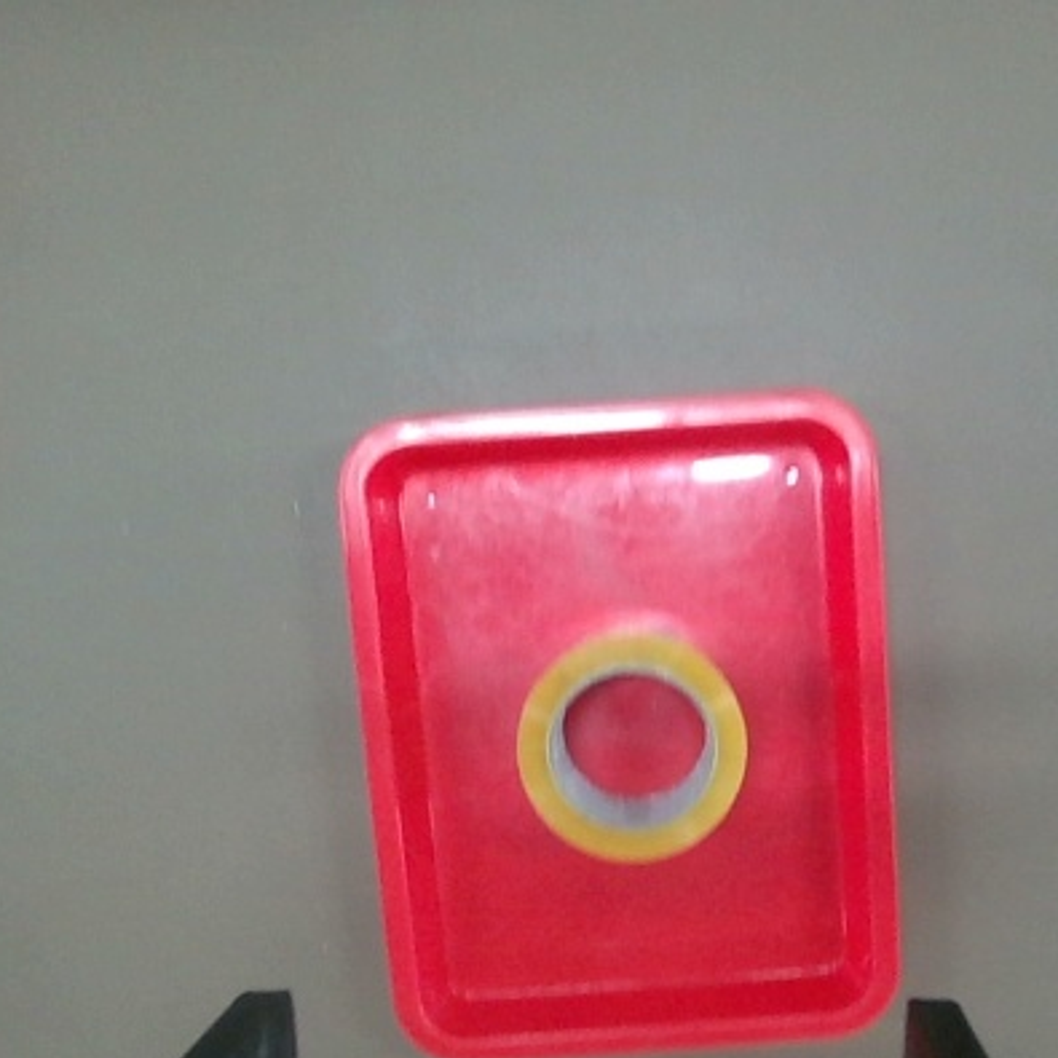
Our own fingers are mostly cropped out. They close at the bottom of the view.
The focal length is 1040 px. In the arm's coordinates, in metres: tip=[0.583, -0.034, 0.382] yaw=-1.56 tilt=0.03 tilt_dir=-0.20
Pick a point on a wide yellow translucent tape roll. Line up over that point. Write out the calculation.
Wide yellow translucent tape roll: pixel (614, 828)
Going straight down, the gripper lands at: (647, 697)
Error right in the image ≈ -0.016 m
Error up in the image ≈ -0.059 m
Image right, in the arm's axes = (cos(yaw), sin(yaw)) = (cos(-1.56), sin(-1.56)) = (0.011, -1.000)
Image up, in the arm's axes = (-sin(yaw), cos(yaw)) = (1.000, 0.011)
Move = error right × image right + error up × image up = -0.016 × (0.011, -1.000) + (-0.059) × (1.000, 0.011) = (-0.059, 0.015) m
Goal = tip + move = (0.583, -0.034) + (-0.059, 0.015) = (0.524, -0.019) m
Length of the move = √((-0.059)² + 0.015²) = 0.061 m
Lined up before moving (within 0.02 m)? 0.061 ≥ 0.02, so no
